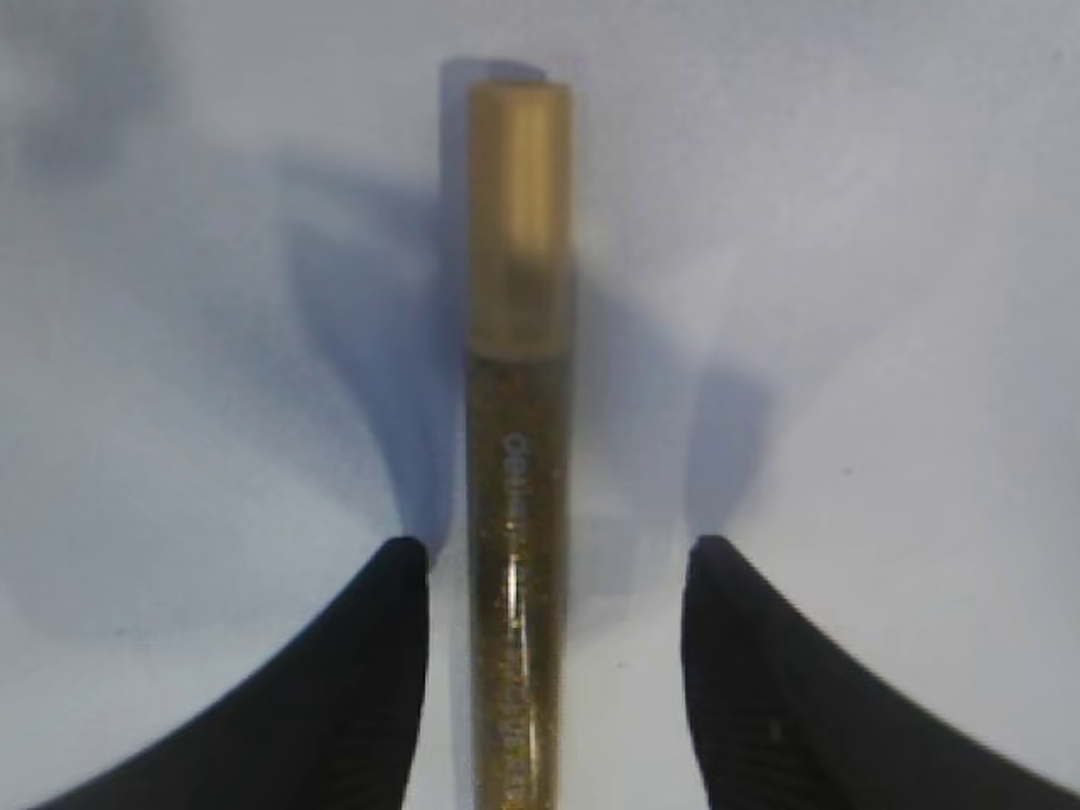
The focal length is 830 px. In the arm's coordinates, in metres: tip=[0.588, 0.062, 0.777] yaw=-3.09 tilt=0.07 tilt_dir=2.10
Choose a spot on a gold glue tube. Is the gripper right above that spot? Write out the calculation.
Gold glue tube: pixel (518, 118)
Where the gripper would land: (556, 595)
Offset right in the picture ≈ -0.005 m
Offset up in the picture ≈ 0.066 m
Picture right, in the arm's axes = (cos(yaw), sin(yaw)) = (cos(-3.09), sin(-3.09)) = (-0.999, -0.052)
Picture up, in the arm's axes = (-sin(yaw), cos(yaw)) = (0.052, -0.999)
Move = offset right * picture right + offset up * picture up = -0.005 * (-0.999, -0.052) + 0.066 * (0.052, -0.999) = (0.008, -0.066) m
New position = tip + move = (0.588, 0.062) + (0.008, -0.066) = (0.596, -0.004) m
Distance to move = sqrt(0.008^2 + (-0.066)^2) = 0.066 m
Lined up (within 0.02 m)? 0.066 >= 0.02, so no
